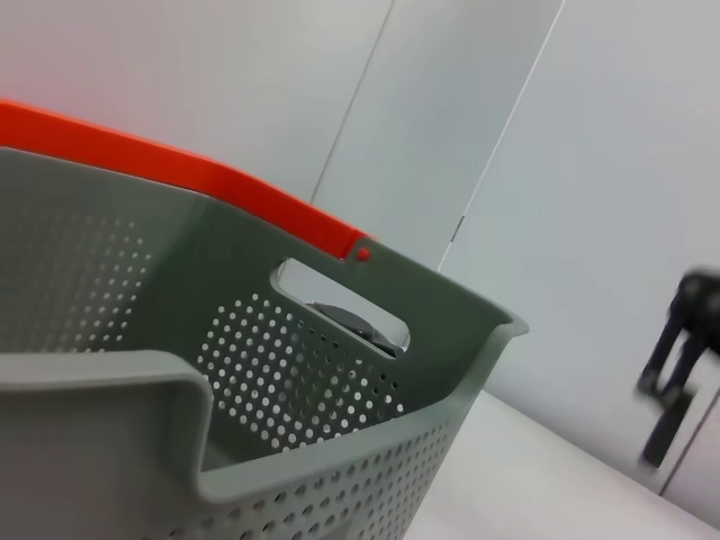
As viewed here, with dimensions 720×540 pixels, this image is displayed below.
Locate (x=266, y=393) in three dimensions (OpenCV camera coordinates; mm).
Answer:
(-59, 81, 469)

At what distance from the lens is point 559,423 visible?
35.84 inches

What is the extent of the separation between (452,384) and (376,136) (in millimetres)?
368

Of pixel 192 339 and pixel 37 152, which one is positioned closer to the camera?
pixel 37 152

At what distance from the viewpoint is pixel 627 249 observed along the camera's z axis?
866mm

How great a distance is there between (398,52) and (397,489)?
1.570 ft

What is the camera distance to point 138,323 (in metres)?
0.48

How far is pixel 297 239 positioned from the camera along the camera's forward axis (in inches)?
18.32

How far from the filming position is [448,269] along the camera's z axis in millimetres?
976

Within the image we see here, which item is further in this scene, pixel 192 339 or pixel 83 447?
pixel 192 339

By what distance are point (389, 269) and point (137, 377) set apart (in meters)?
0.31

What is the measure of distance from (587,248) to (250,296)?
0.56 meters

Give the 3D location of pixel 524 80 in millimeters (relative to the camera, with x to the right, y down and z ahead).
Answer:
(231, -262, 928)

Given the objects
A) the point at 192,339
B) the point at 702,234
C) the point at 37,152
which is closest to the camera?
the point at 37,152

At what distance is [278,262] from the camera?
0.47m

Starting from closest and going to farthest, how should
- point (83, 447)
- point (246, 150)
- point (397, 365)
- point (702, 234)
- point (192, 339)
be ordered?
point (83, 447) < point (397, 365) < point (192, 339) < point (246, 150) < point (702, 234)

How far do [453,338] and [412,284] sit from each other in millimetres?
43

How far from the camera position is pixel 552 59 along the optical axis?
0.90 metres

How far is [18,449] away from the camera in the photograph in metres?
0.12

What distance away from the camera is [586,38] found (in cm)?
88.1

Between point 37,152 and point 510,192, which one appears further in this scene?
point 510,192

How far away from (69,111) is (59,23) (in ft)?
0.17

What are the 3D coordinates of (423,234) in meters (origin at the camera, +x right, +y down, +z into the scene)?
(0.093, -0.053, 0.894)
